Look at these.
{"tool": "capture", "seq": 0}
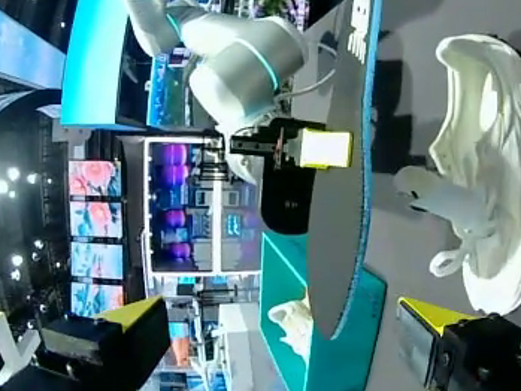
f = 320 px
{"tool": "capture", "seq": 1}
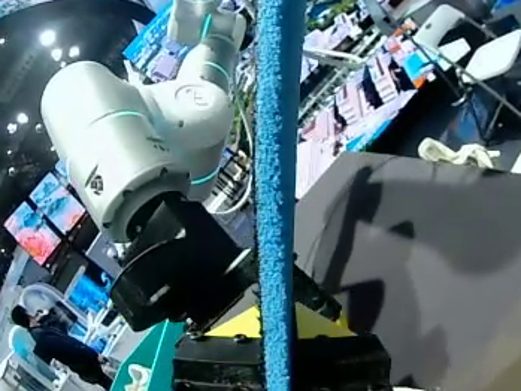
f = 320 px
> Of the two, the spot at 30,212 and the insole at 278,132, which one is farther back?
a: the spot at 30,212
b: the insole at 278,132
a
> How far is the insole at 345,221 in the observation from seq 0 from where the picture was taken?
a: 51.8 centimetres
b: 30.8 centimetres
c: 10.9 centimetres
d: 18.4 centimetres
d
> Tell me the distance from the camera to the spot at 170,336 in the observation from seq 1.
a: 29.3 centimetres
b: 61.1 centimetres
b
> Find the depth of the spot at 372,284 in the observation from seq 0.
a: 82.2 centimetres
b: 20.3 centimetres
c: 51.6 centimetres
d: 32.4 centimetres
c
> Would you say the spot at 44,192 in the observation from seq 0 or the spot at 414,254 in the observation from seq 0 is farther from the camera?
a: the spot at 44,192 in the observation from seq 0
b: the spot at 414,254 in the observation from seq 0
a
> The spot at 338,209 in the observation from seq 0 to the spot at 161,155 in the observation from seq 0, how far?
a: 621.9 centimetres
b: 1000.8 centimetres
a
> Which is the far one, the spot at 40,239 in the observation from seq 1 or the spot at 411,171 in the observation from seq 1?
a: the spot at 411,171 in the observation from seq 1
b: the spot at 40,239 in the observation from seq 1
b
